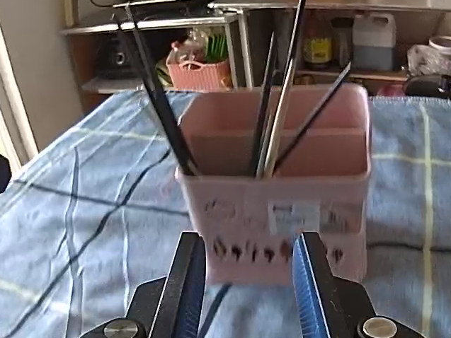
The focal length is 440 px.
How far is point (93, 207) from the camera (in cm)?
48.5
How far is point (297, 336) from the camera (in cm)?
30.8
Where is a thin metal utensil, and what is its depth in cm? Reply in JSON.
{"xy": [262, 117], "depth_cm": 29.5}
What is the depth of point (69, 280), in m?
0.382
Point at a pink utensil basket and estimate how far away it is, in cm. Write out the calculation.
Position in the image: (250, 223)
Edges: (183, 192), (369, 181)
Span in pixels = sqrt((369 - 183)**2 + (192 - 181)**2) = 186 px
Physical span ~ 13.9 cm
Depth = focal length * physical span / span in pixels = 440 * 13.9 / 186 = 32.9 cm
